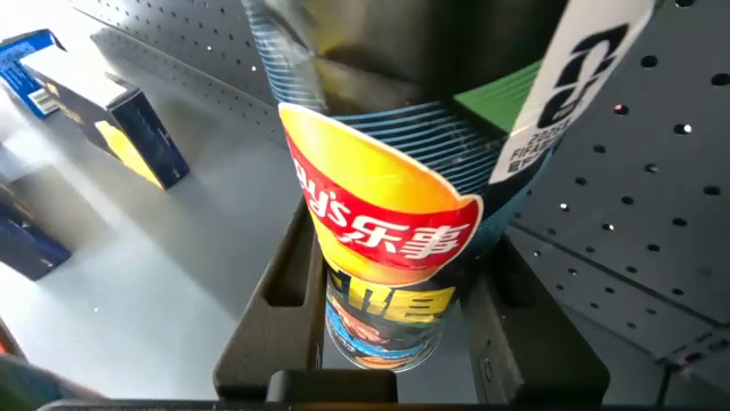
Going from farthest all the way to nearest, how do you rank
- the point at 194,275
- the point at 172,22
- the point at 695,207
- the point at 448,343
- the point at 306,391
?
the point at 172,22 > the point at 194,275 > the point at 448,343 > the point at 695,207 > the point at 306,391

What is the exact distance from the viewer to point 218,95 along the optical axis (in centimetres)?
48.3

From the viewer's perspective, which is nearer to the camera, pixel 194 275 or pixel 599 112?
pixel 599 112

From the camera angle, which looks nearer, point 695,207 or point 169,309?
point 695,207

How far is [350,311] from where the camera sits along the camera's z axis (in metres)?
0.102

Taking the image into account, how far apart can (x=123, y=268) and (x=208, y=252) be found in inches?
3.35

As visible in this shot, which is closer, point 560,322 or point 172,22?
point 560,322

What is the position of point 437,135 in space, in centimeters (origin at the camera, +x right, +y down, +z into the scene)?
(1.0, -0.9, 5.1)

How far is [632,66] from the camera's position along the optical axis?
0.149m

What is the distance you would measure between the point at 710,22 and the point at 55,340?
47.0 cm

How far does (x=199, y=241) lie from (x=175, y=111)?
22.2 centimetres

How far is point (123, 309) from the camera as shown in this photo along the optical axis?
339mm

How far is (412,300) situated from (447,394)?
0.688ft

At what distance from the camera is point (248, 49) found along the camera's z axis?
369 mm

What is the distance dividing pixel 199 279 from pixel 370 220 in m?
0.334

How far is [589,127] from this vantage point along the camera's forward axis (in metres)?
0.177

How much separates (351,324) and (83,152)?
0.528 metres

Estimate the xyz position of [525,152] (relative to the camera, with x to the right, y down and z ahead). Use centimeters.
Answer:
(2.5, -0.8, 5.7)

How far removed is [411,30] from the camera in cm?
4.0

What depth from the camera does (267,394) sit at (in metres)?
0.069

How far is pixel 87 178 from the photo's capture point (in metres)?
0.450

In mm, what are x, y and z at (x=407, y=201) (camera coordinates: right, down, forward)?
(7, -1, 62)

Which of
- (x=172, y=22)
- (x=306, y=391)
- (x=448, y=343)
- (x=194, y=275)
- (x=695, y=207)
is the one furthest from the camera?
(x=172, y=22)
